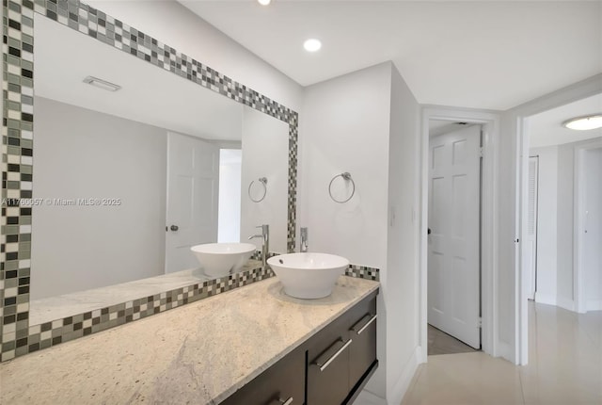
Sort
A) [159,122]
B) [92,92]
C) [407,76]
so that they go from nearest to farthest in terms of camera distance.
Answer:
[92,92]
[159,122]
[407,76]

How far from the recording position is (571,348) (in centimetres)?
254

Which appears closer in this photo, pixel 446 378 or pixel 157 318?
pixel 157 318

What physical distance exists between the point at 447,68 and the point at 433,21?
1.76 ft

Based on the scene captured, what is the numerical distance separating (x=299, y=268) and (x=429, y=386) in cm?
161

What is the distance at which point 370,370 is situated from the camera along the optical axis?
1.58m

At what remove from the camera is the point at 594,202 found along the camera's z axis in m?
3.48

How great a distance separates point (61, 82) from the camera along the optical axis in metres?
0.93

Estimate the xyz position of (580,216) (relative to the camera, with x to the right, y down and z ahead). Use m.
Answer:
(3.56, 0.17, 3.45)

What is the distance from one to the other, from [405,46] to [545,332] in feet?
11.0

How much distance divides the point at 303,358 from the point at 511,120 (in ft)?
8.80

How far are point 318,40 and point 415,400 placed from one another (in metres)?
2.40

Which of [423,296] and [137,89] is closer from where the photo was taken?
[137,89]

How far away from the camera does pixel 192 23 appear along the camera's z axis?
4.31ft

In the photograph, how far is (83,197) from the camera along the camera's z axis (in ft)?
3.22

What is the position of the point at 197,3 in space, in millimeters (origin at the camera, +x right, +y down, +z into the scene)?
(-479, -917, 1251)

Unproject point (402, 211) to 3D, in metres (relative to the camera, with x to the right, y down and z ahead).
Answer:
(0.74, 0.07, 1.98)

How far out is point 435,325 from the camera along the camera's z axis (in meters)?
2.98

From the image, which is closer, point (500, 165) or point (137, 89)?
point (137, 89)

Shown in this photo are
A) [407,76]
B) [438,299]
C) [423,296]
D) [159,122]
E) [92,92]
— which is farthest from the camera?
[438,299]

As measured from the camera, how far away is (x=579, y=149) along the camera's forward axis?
3449 millimetres

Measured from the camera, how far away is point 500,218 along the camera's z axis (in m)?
2.48

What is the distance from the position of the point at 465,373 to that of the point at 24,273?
2834 mm
